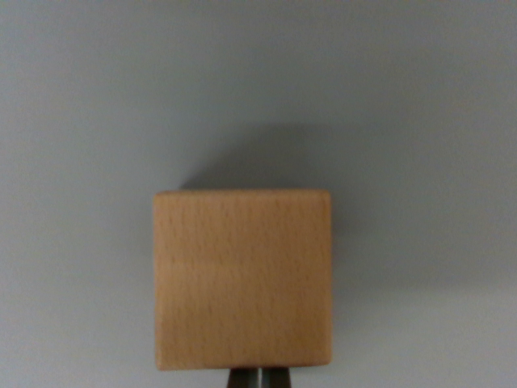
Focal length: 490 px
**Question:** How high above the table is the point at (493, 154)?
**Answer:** 0 in

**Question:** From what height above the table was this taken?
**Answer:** 6 in

